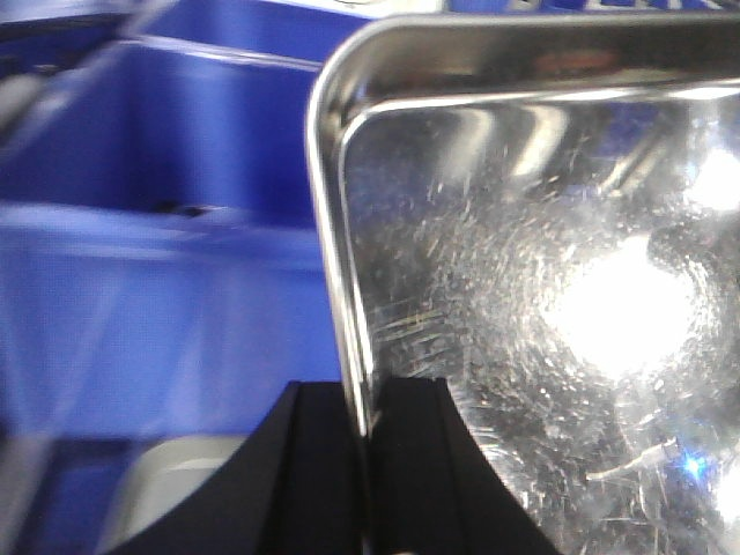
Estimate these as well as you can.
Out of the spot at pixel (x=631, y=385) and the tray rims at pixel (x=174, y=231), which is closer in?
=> The spot at pixel (x=631, y=385)
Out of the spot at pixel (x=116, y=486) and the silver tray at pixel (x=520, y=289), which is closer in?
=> The silver tray at pixel (x=520, y=289)
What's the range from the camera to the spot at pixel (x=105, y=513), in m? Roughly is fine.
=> 0.36 meters
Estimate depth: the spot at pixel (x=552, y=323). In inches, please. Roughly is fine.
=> 6 inches
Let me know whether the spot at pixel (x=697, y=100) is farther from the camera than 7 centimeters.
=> Yes
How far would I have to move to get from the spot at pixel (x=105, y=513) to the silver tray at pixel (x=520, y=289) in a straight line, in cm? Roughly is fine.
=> 33 centimeters
